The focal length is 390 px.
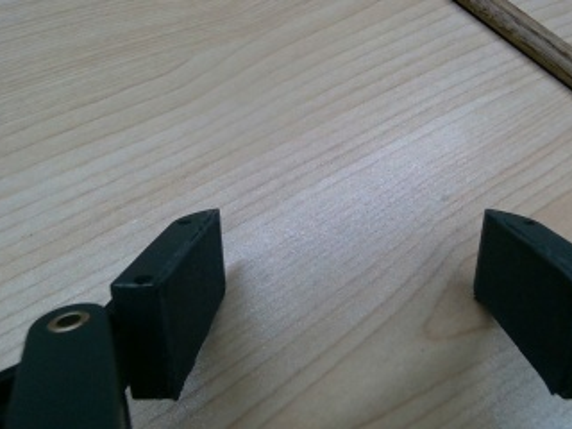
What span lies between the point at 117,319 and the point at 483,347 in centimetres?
8.6

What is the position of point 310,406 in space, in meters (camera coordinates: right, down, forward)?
(0.006, 0.046, 0.092)

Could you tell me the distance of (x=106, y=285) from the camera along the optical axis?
4.36 inches

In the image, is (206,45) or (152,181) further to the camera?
(206,45)

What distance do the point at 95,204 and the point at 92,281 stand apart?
25 mm

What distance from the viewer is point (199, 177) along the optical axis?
127 mm

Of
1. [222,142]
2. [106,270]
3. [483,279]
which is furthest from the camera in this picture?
[222,142]

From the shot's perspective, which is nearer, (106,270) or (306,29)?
(106,270)

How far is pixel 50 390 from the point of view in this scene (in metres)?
0.05

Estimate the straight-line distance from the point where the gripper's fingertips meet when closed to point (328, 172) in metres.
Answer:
0.03

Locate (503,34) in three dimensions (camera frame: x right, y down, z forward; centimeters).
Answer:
(8.9, -7.4, 15.2)

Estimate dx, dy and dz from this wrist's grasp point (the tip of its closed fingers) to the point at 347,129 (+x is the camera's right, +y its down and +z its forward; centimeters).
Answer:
(0.4, -3.7, 2.1)

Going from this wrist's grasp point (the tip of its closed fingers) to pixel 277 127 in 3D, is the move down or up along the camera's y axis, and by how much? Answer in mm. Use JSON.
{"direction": "up", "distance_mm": 38}

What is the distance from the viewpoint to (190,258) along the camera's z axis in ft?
0.25

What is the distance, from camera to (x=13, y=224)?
12.2 centimetres

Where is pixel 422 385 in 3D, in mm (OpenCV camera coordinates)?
(34, 42, 93)

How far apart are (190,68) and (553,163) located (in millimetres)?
134

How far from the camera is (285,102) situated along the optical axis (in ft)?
0.46

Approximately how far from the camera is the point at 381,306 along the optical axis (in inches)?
4.05

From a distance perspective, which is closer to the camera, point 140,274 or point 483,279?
point 140,274

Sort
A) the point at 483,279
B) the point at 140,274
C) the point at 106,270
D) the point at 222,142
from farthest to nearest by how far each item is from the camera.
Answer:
the point at 222,142 > the point at 106,270 > the point at 483,279 > the point at 140,274

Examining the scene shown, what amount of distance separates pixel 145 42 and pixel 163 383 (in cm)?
13.9

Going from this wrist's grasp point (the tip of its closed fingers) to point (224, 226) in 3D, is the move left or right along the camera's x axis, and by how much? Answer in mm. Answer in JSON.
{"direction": "left", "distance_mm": 36}

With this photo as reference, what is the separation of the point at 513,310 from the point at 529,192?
5.9 cm

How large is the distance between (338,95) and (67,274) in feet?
0.34

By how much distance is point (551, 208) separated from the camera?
0.11 meters

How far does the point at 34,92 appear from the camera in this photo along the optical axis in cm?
15.0
